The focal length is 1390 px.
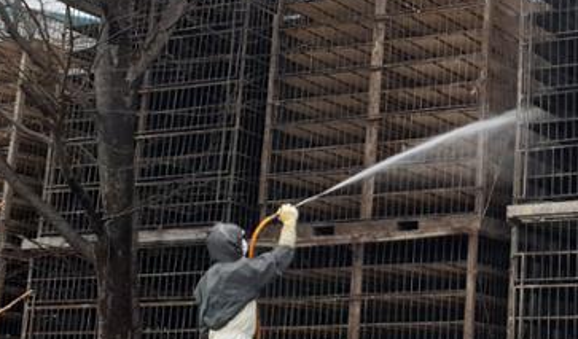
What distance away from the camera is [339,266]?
52.4ft

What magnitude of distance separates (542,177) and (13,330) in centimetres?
854

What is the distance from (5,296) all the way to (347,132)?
5279 mm

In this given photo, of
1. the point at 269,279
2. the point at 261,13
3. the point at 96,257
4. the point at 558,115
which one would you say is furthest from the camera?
the point at 261,13

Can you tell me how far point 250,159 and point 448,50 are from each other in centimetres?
292

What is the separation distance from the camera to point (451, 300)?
49.5ft

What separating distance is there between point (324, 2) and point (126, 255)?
257 inches

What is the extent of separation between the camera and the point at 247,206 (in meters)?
16.9

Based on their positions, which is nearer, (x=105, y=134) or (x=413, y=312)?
(x=105, y=134)

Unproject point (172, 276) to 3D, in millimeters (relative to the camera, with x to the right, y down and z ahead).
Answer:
(-1418, 1302, 17102)

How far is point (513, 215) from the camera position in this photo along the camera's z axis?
1432cm

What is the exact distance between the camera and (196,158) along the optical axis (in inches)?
675

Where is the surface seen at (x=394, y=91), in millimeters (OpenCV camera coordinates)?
(1212, -900, 15953)

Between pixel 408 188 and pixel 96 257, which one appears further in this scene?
pixel 408 188

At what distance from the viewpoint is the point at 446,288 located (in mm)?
15762

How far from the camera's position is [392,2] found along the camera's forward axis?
53.9 ft

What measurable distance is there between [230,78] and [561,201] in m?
4.78

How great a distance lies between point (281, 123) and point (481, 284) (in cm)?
331

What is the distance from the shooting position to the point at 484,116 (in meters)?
15.1

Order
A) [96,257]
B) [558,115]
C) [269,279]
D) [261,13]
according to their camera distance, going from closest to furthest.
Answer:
[269,279]
[96,257]
[558,115]
[261,13]

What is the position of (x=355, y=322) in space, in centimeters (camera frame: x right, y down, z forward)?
(74, 169, 1541)

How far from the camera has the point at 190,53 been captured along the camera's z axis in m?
18.0
